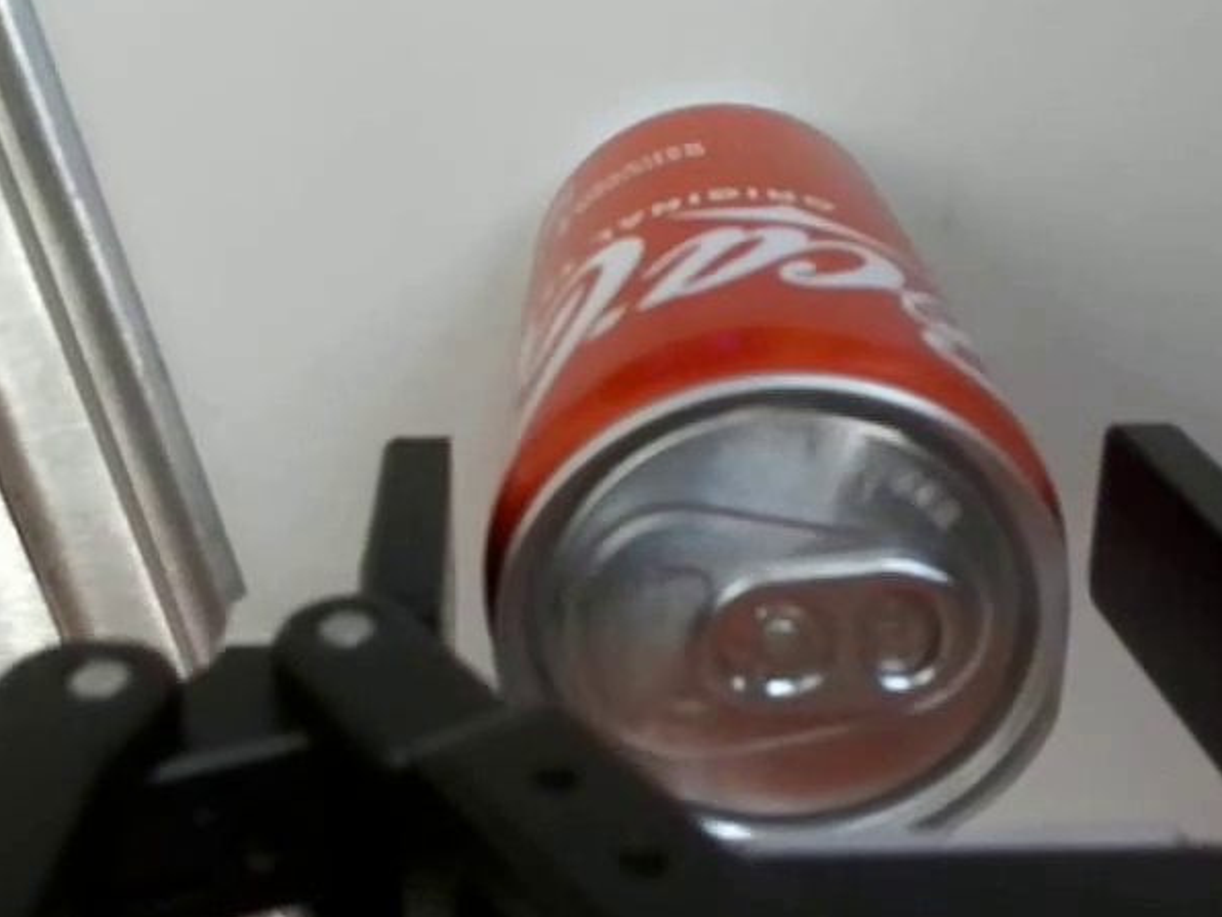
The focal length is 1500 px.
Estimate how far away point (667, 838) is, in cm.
9.0
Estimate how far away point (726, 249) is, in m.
0.164
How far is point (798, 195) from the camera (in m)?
0.183
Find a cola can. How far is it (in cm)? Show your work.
Pixel: (776, 524)
Opposite edges: (507, 471), (1044, 471)
Size in the image = 1044 - 507 = 537 px
True size ~ 5.1 cm
Distance = focal length * true size / size in the image = 1500 * 5.1 / 537 = 14.2 cm
